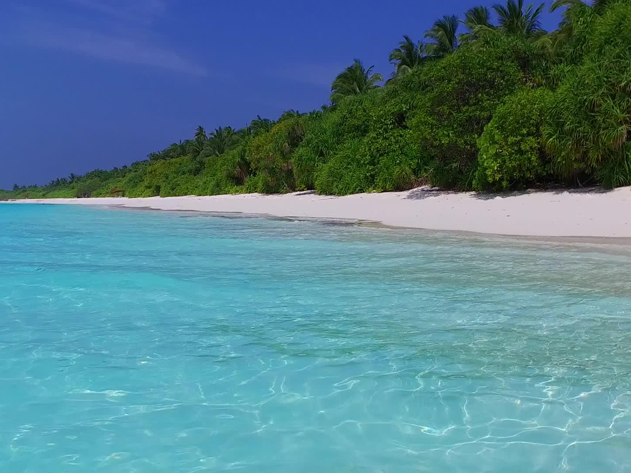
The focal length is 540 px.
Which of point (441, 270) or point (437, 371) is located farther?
point (441, 270)

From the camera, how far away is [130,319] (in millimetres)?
4981

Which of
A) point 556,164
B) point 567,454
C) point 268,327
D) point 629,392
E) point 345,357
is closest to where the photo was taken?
point 567,454

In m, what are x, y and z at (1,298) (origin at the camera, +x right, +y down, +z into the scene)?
(-3.59, 0.71, 6.00)

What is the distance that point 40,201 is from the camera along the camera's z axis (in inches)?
3023

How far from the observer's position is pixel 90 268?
813 centimetres

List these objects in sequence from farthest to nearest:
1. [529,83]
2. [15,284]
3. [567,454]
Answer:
[529,83]
[15,284]
[567,454]

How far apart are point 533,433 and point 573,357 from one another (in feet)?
4.10

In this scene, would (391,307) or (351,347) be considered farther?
(391,307)

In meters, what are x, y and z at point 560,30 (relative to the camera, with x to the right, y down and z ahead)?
(12.29, -10.36, 27.68)

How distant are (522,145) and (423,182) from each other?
595cm

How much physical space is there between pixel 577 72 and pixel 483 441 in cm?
1506

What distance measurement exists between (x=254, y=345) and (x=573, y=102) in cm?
1351

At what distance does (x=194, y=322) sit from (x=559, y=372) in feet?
9.84

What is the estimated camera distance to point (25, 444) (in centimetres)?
264

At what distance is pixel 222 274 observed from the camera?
24.2 feet

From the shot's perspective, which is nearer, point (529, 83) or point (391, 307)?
point (391, 307)

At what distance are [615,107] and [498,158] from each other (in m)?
3.21

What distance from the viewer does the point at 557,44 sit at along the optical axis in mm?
24254

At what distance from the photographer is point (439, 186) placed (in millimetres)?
20417

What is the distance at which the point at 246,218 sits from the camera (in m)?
19.9

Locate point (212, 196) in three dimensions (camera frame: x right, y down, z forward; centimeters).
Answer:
(-735, -283, 3813)

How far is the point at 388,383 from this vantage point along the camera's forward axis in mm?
3401
